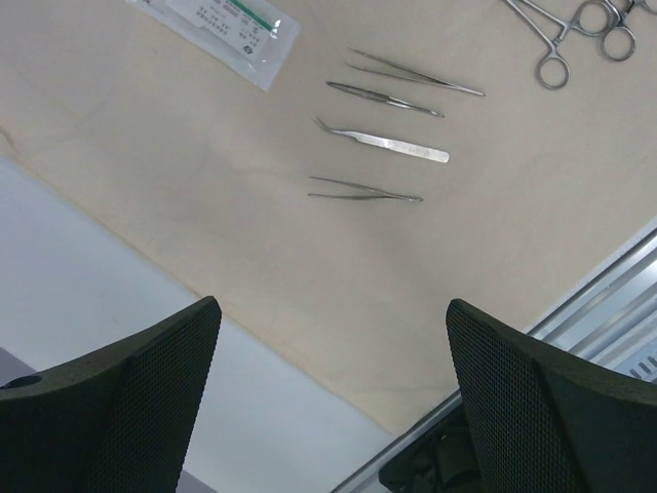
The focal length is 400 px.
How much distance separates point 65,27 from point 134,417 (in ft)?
1.216

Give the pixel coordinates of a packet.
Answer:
[221, 27]

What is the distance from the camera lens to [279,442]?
46.0cm

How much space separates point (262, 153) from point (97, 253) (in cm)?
19.5

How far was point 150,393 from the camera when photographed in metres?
0.093

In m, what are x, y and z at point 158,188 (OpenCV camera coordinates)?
(-0.162, -0.056, 0.365)

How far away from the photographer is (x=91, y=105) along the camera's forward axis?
1.129 ft

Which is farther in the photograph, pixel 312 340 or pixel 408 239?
pixel 312 340

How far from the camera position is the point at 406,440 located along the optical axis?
45.4 centimetres

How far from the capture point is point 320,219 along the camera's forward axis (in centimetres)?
37.0

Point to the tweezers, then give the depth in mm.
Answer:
(381, 139), 344 mm

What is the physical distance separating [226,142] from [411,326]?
9.77 inches

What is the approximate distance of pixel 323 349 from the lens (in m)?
0.415

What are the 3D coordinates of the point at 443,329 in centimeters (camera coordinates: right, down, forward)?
(11.0, 8.0, 40.4)

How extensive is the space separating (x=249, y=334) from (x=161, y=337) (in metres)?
0.323

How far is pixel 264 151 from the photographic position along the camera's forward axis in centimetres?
35.2

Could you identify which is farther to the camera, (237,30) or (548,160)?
(548,160)

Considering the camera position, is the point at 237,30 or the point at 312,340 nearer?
the point at 237,30

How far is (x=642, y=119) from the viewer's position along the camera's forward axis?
33.2 cm
